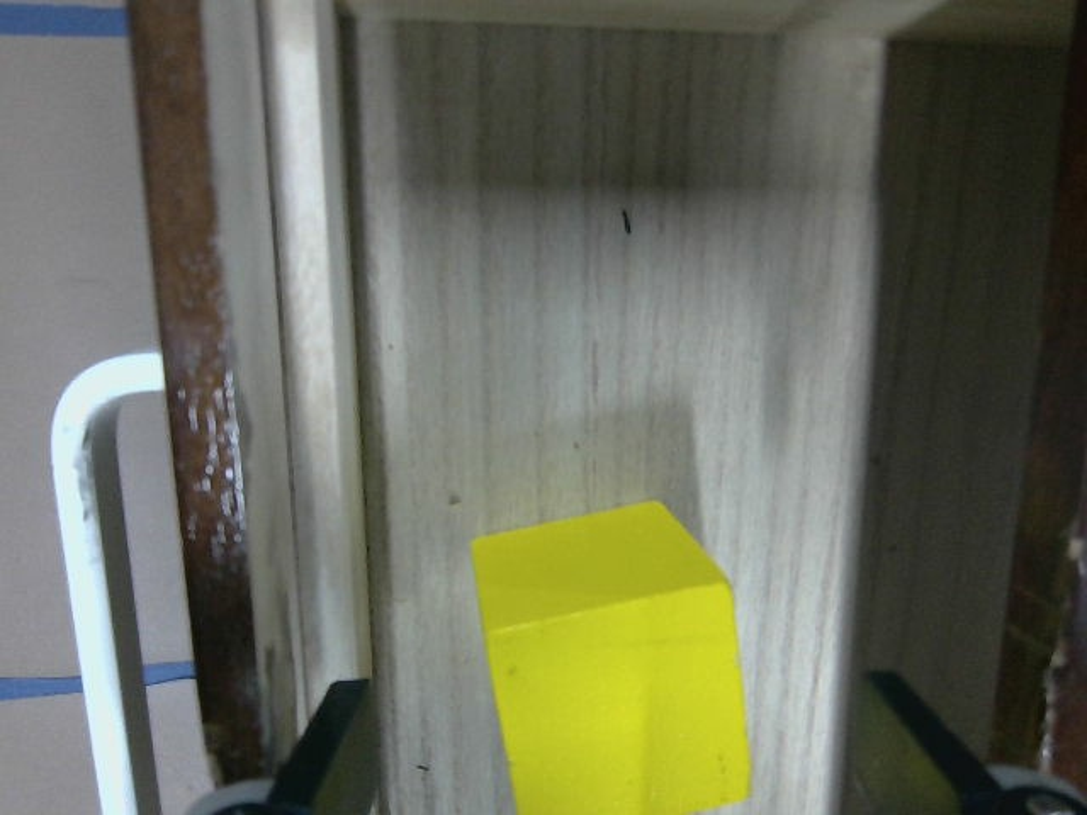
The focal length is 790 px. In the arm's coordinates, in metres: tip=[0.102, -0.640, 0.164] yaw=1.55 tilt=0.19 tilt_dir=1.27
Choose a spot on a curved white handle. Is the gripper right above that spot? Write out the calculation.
Curved white handle: pixel (85, 420)
Spot straight below the gripper: (608, 691)
Gap right in the picture ≈ -0.097 m
Gap up in the picture ≈ 0.059 m
Picture right, in the arm's axes = (cos(yaw), sin(yaw)) = (cos(1.55), sin(1.55)) = (0.021, 1.000)
Picture up, in the arm's axes = (-sin(yaw), cos(yaw)) = (-1.000, 0.021)
Move = gap right * picture right + gap up * picture up = -0.097 * (0.021, 1.000) + 0.059 * (-1.000, 0.021) = (-0.061, -0.096) m
New position = tip + move = (0.102, -0.640) + (-0.061, -0.096) = (0.041, -0.736) m
Distance to move = sqrt((-0.061)^2 + (-0.096)^2) = 0.114 m
Lined up (within 0.02 m)? 0.114 >= 0.02, so no
